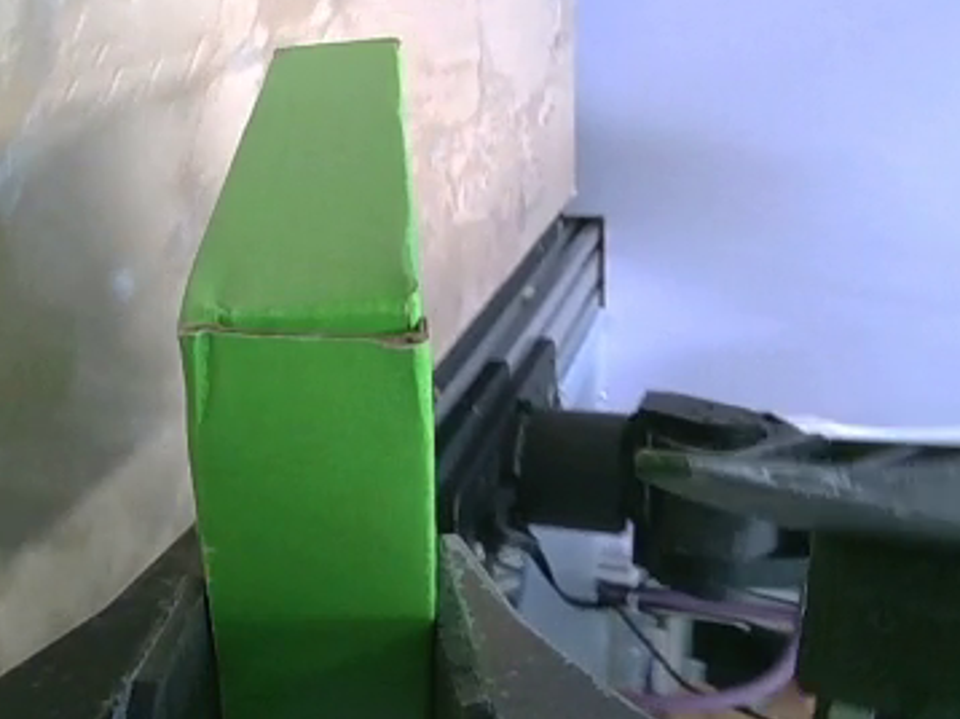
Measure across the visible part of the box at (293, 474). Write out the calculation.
Real size ≈ 2.4 cm
Edges: (193, 482), (432, 465)
Size in pixels = √((432 − 193)² + (482 − 465)²) = 240 px
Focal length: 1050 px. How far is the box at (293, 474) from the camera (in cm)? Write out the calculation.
Depth = focal length × real size / size in pixels = 1050 × 2.4 / 240 = 10.5 cm
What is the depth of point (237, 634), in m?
0.112
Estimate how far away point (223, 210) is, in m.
0.117
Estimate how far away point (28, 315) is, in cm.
20.9
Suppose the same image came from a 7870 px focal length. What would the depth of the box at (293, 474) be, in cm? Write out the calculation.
Depth = focal length × real size / size in pixels = 7870 × 2.4 / 240 = 78.7 cm
